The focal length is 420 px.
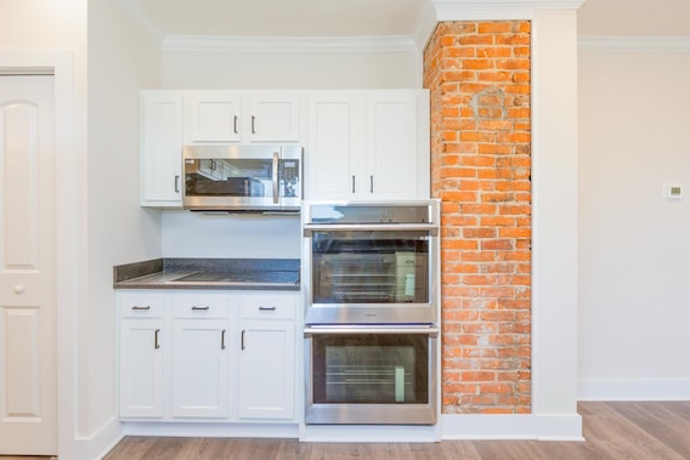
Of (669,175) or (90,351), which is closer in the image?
(90,351)

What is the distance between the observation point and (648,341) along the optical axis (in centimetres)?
326

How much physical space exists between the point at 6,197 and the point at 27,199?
0.12 metres

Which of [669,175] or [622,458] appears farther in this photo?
[669,175]

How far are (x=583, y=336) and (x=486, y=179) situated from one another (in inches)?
63.7

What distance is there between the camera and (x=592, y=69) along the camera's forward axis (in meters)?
3.28

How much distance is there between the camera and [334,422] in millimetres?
2520

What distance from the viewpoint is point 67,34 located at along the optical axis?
7.43 feet

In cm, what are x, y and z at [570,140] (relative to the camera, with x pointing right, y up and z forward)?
(139, 55, 262)

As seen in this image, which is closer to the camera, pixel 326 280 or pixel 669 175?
pixel 326 280

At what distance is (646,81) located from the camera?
329cm

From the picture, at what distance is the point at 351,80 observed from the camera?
10.8 ft

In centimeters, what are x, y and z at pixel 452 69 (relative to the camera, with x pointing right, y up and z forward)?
(66, 99, 263)

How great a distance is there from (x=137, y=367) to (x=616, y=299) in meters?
3.46

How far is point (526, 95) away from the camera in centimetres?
263

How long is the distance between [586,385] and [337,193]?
241cm

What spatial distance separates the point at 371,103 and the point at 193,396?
7.31ft

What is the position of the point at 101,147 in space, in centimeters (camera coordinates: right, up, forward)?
(-142, 48, 241)

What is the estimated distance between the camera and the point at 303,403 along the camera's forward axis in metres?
2.54

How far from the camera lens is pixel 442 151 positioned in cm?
262

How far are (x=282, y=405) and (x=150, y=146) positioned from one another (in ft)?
6.42
